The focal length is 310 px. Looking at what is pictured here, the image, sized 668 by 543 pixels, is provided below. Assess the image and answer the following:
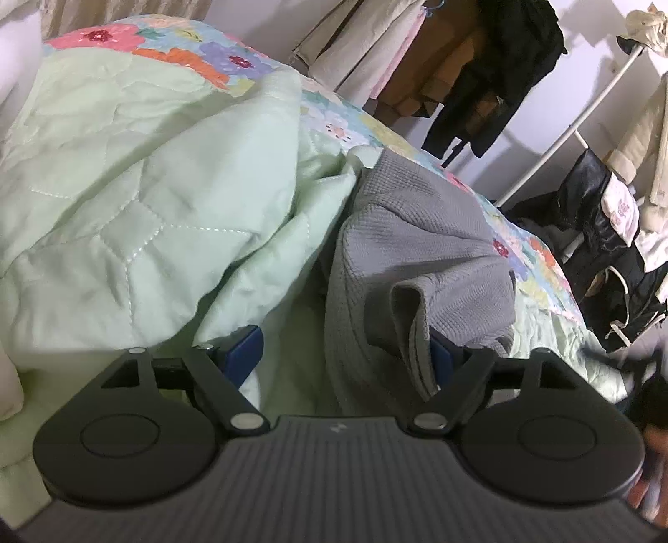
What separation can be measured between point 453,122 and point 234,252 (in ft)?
2.892

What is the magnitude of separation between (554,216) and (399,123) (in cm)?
68.8

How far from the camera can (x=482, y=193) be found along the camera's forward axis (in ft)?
4.118

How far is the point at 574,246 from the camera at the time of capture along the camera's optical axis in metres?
1.007

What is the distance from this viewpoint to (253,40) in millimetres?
1007

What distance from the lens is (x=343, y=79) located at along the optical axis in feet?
2.502

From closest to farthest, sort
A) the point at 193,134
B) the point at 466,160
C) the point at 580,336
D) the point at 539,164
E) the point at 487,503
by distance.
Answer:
the point at 487,503 < the point at 193,134 < the point at 580,336 < the point at 539,164 < the point at 466,160

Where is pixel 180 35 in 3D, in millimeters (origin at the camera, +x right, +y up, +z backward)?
(-281, 403, -381)

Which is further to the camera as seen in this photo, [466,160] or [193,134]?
[466,160]

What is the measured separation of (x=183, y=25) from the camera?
0.421 m

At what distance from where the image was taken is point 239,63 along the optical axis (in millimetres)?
420

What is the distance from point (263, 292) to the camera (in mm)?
146

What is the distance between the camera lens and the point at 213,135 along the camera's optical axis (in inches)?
5.28

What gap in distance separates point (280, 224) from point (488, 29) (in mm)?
885

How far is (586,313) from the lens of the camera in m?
1.137

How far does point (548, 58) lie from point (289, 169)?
948 millimetres

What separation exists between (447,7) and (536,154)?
780mm

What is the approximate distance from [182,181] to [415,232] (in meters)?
0.129

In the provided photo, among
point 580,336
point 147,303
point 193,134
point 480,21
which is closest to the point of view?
point 147,303

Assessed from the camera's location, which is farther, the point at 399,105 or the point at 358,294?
the point at 399,105

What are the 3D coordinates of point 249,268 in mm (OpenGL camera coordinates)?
(-42, -2, -140)

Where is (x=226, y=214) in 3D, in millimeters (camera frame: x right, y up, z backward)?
(-49, 22, -128)

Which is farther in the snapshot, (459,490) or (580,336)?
(580,336)
